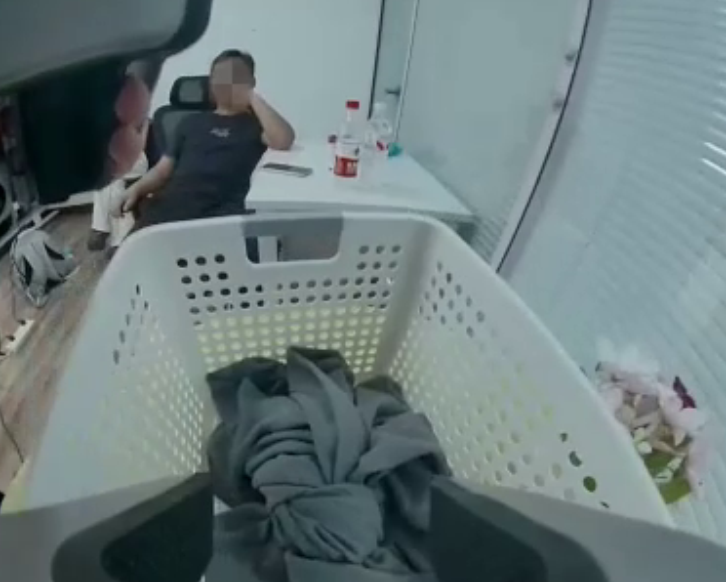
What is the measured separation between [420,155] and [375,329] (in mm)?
1149

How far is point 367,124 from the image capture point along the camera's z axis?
0.754 metres

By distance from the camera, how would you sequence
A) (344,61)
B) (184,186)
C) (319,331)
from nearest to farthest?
(319,331) < (184,186) < (344,61)

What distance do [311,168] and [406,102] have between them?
2.726 ft

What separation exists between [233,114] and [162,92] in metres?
1.490

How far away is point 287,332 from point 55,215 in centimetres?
362.2

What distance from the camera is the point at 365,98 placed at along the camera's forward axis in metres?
2.222

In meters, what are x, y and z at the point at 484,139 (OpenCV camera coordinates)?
(0.352, -0.431, 0.799)

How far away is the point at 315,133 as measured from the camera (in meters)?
2.336

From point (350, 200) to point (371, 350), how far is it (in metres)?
0.537

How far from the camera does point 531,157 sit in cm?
62.0

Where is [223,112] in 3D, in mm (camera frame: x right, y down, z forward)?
(-611, -850, 1185)

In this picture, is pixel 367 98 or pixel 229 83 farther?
pixel 367 98

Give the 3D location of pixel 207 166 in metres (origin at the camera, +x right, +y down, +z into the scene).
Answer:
(-0.635, -0.544, 1.109)

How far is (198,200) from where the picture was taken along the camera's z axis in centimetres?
100.0

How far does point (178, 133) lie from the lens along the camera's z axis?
1.132 metres

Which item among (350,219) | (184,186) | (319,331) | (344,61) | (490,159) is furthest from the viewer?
(344,61)

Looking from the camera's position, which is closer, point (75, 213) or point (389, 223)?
point (389, 223)

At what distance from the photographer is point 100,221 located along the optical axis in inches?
64.05

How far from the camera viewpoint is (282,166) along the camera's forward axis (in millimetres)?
916

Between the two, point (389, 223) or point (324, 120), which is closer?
point (389, 223)

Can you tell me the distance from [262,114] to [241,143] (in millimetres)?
168

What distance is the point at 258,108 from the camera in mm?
1075
